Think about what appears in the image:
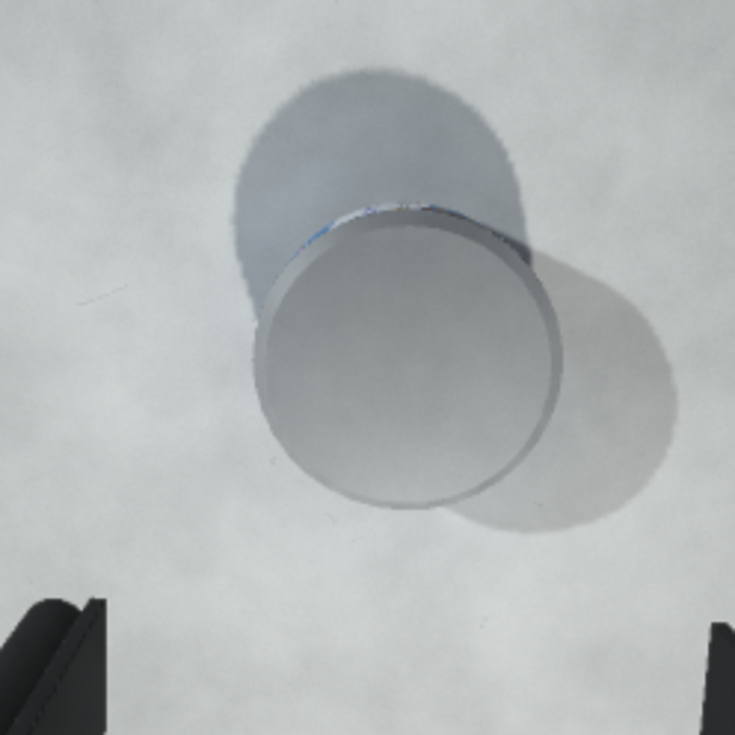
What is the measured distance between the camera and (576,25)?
0.23 m

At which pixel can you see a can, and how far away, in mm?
[407,357], 224 mm

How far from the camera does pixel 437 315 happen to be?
8.68 inches

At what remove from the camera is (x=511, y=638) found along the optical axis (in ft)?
0.94

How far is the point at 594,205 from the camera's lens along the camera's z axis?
9.69 inches

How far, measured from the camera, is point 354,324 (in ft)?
0.73

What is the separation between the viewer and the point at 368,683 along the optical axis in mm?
290

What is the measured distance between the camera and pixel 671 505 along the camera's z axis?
0.27 meters
